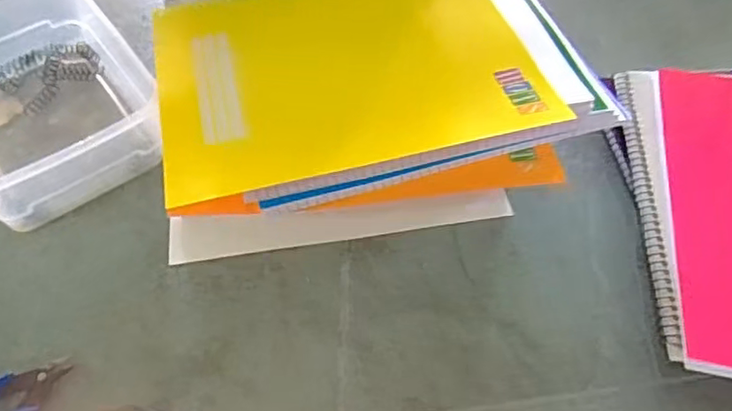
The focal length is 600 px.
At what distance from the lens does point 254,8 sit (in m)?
0.457

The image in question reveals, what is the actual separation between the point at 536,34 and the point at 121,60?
0.354 metres

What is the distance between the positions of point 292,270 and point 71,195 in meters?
0.179

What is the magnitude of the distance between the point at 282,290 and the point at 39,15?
381mm

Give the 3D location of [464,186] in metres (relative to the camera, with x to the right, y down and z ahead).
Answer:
(0.061, -0.012, 0.388)

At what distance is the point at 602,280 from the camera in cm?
41.0

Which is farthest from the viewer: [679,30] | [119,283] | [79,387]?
[679,30]

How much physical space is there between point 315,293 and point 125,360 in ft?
0.426

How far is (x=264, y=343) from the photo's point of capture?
0.384m

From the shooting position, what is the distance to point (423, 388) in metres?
0.365

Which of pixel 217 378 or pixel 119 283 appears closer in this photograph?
pixel 217 378

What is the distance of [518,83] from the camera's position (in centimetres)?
39.8

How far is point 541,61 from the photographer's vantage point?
410 millimetres

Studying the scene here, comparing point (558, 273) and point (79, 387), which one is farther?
point (558, 273)

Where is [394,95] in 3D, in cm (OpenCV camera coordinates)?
(1.9, -7.4, 40.6)

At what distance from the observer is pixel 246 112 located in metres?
0.394

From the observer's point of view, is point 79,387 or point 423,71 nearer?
point 79,387

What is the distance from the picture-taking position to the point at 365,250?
426 millimetres

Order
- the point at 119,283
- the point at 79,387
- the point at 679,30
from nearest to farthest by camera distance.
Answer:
the point at 79,387 → the point at 119,283 → the point at 679,30

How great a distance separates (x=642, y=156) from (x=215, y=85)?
1.013ft

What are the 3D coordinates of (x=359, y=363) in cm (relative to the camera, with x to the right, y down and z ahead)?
(-0.5, 9.8, 37.6)

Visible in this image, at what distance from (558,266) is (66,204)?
1.181 ft

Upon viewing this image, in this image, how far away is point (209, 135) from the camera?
378 mm
